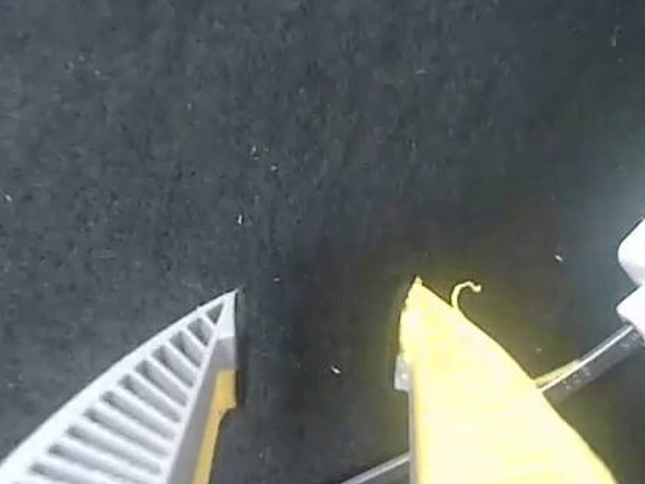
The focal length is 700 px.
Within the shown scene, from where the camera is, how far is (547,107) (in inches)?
5.64

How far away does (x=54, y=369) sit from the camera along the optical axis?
0.140 metres

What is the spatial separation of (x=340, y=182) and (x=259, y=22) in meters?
0.036

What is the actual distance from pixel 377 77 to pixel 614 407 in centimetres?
8.4

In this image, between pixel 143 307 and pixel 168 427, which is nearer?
pixel 168 427

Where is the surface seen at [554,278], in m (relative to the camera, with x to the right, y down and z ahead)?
(0.048, 0.007, 0.146)

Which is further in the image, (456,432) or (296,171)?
(296,171)

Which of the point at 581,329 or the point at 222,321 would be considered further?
the point at 581,329

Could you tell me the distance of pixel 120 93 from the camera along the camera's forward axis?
0.451ft

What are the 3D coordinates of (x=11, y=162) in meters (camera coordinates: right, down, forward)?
(-0.061, -0.016, 0.137)

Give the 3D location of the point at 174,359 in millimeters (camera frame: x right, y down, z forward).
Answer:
(-22, 18, 107)

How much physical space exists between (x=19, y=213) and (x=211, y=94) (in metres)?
0.044

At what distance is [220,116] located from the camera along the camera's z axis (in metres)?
0.139

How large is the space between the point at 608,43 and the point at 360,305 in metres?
0.074

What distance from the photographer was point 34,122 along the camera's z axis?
137 mm

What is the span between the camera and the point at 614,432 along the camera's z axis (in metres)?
0.148

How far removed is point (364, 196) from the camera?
142 millimetres

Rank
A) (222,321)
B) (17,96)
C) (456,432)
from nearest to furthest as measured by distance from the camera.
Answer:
(456,432), (222,321), (17,96)

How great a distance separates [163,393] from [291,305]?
1.72 inches

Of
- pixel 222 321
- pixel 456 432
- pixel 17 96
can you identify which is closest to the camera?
pixel 456 432

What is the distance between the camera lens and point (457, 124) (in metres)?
0.142

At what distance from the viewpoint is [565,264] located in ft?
0.478
